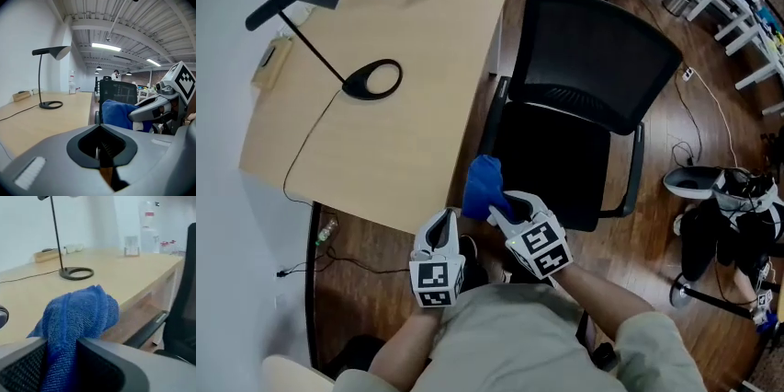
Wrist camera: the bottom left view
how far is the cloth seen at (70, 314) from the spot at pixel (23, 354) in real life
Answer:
I'd say 5.5 cm.
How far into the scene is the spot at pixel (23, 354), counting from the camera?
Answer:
Looks like 6.4 cm.
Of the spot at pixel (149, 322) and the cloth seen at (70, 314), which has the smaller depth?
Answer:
Should be the cloth seen at (70, 314).
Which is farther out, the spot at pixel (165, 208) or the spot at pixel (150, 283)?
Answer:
The spot at pixel (165, 208) is further away.
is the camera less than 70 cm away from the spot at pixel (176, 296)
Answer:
Yep
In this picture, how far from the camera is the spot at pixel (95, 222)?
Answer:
Maybe 139.2 cm.
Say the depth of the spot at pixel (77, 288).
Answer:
Approximately 48.2 cm.
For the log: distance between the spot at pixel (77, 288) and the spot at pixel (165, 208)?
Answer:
approx 340.3 cm
